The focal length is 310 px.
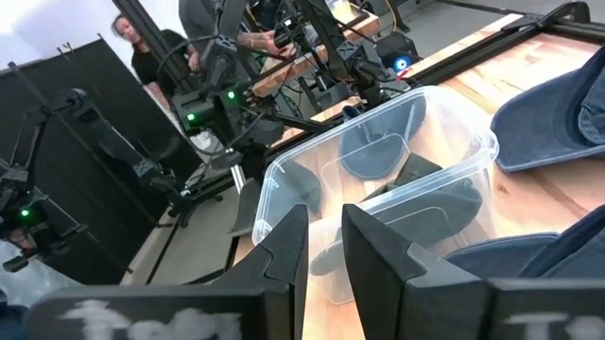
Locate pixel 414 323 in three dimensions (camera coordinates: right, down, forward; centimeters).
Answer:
(2.1, 2.9, 5.8)

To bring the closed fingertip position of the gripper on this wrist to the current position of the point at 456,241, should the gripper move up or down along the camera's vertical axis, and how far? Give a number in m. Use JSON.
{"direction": "down", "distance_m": 0.057}

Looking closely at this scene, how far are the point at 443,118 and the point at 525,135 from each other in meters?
0.16

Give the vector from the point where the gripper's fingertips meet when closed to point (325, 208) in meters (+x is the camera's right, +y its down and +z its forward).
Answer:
(0.030, 0.047, 0.411)

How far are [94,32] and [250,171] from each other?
11.338ft

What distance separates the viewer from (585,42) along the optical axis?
0.55 meters

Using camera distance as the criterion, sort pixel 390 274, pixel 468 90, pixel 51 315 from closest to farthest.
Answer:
1. pixel 51 315
2. pixel 390 274
3. pixel 468 90

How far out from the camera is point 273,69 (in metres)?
1.88

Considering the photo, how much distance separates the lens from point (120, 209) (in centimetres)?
272.0

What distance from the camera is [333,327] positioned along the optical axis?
373mm

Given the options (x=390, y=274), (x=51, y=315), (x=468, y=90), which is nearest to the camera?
(x=51, y=315)

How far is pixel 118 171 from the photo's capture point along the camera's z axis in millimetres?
2800

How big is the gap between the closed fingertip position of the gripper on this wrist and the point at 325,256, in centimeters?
25.0

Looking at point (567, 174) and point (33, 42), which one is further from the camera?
point (33, 42)

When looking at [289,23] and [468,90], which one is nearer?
[468,90]

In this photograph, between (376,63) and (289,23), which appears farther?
(289,23)

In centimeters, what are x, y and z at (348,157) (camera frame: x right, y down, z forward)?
(6.9, -1.8, 45.8)

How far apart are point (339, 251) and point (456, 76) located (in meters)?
0.56

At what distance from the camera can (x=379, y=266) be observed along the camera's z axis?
0.07m

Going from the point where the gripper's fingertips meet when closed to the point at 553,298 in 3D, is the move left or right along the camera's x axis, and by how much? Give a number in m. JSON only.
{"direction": "right", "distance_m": 0.018}

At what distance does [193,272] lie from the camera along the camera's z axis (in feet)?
7.26

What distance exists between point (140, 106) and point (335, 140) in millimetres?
3308

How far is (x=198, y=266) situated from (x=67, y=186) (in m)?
1.23

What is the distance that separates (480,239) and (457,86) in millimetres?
441

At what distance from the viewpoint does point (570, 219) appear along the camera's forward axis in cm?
32.8

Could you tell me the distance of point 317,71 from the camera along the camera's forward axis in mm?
1729

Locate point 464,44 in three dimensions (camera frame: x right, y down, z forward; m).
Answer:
(0.409, -0.312, 0.769)
